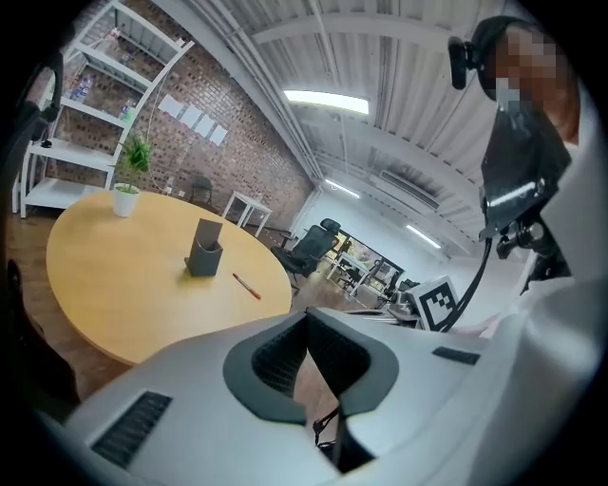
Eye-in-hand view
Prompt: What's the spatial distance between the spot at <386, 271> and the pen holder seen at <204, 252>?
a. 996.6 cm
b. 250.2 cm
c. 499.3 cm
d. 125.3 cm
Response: c

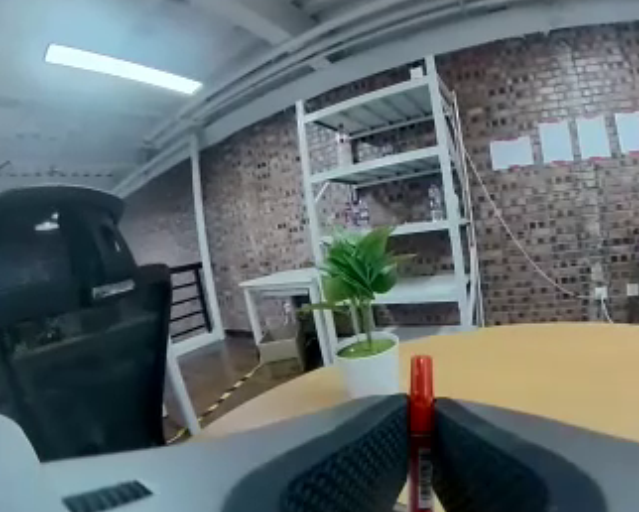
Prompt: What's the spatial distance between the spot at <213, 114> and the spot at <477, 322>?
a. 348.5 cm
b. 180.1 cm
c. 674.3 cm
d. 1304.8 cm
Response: a

